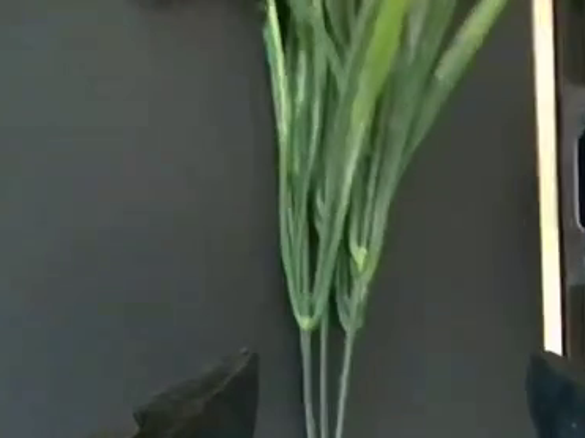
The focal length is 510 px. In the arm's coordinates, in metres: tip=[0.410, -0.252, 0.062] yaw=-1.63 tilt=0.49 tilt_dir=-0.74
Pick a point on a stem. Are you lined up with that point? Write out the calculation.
Stem: at (306, 333)
Where the gripper would land: (325, 351)
Error right in the picture: about -0.007 m
Error up in the picture: about 0.007 m
Picture right, in the arm's axes = (cos(yaw), sin(yaw)) = (cos(-1.63), sin(-1.63)) = (-0.059, -0.998)
Picture up, in the arm's axes = (-sin(yaw), cos(yaw)) = (0.998, -0.059)
Move = error right * picture right + error up * picture up = -0.007 * (-0.059, -0.998) + 0.007 * (0.998, -0.059) = (0.007, 0.007) m
Goal = tip + move = (0.410, -0.252) + (0.007, 0.007) = (0.417, -0.245) m
Length of the move = sqrt(0.007^2 + 0.007^2) = 0.010 m
Lined up (within 0.02 m)? 0.010 < 0.02, so yes
